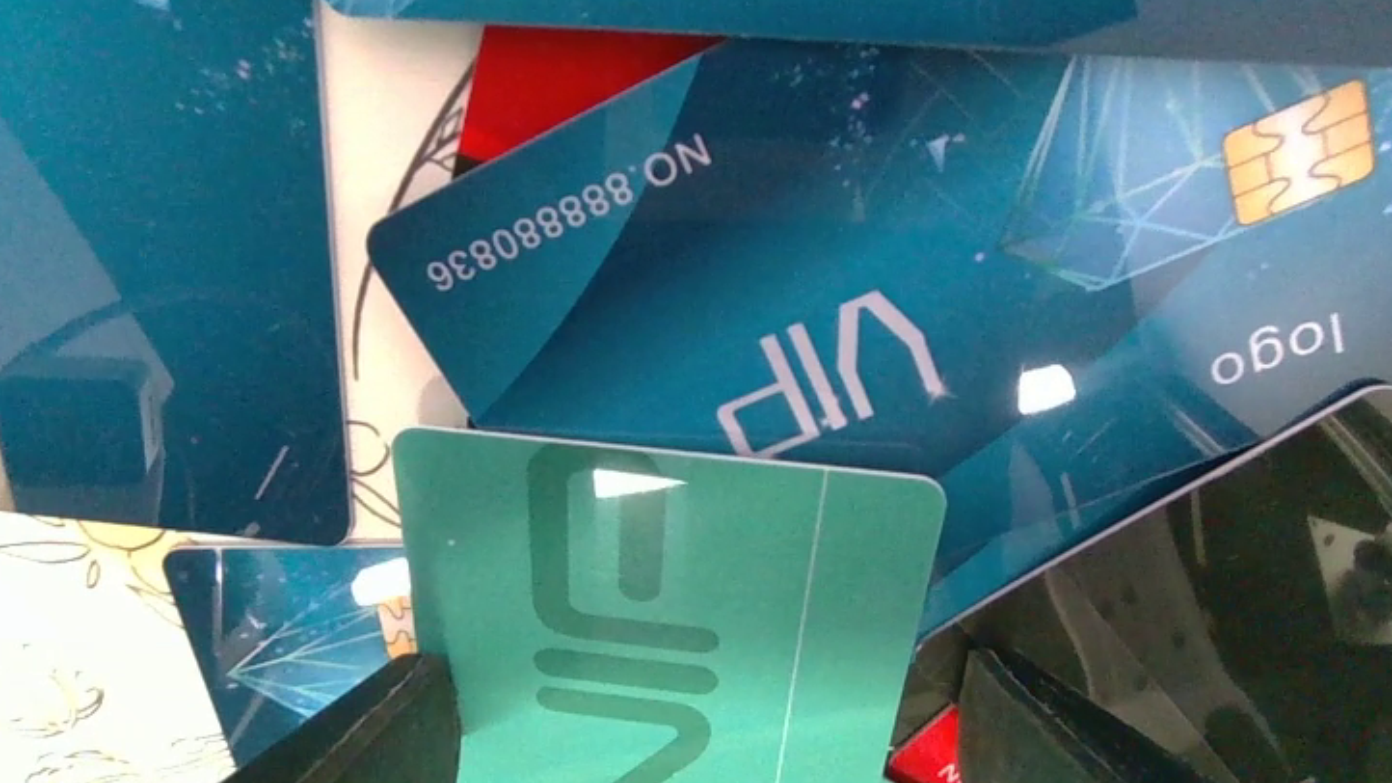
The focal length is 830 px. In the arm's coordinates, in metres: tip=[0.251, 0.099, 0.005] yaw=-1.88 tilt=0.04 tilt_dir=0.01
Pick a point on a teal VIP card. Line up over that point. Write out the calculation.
Teal VIP card: at (675, 593)
Spot straight below the gripper: (716, 697)
Error right in the image ≈ -0.004 m
Error up in the image ≈ 0.016 m
Image right, in the arm's axes = (cos(yaw), sin(yaw)) = (cos(-1.88), sin(-1.88)) = (-0.304, -0.953)
Image up, in the arm's axes = (-sin(yaw), cos(yaw)) = (0.953, -0.304)
Move = error right * image right + error up * image up = -0.004 * (-0.304, -0.953) + 0.016 * (0.953, -0.304) = (0.016, -0.001) m
Target = tip + move = (0.251, 0.099) + (0.016, -0.001) = (0.267, 0.098) m
Distance to move = sqrt(0.016^2 + (-0.001)^2) = 0.016 m
Lined up to begin with (within 0.02 m)? 0.016 < 0.02, so yes
